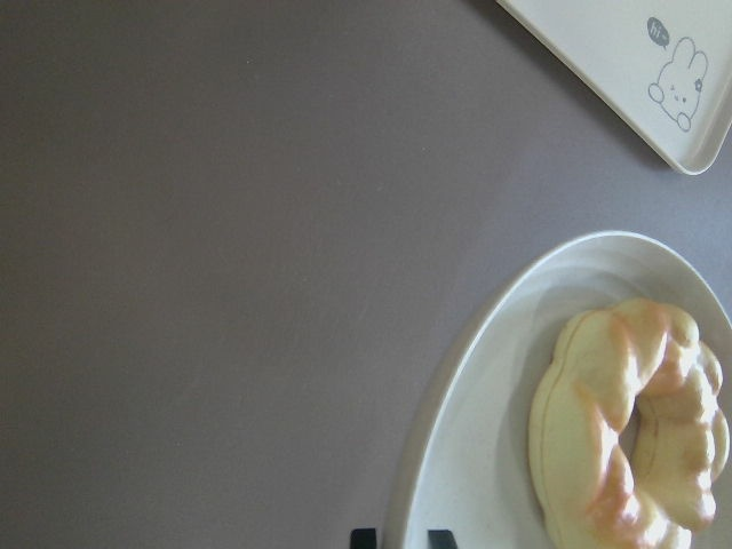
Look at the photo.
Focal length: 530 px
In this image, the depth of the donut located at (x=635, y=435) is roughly 21.8 centimetres.
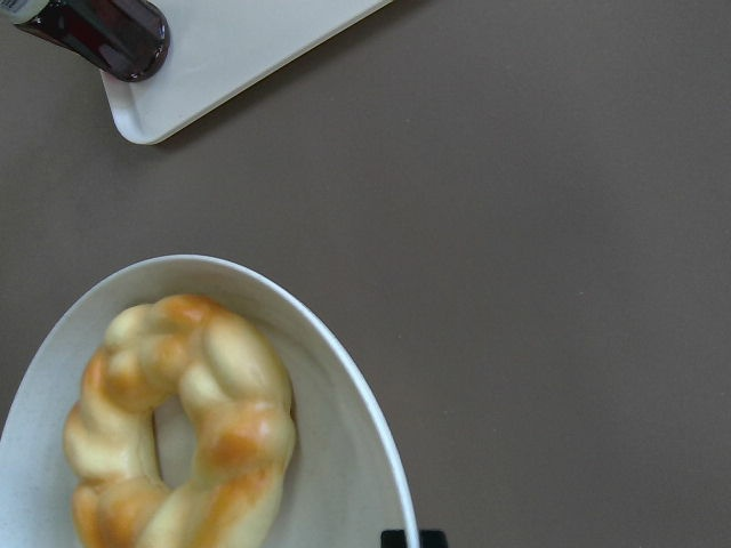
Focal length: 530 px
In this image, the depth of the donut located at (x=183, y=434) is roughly 22.0 centimetres.
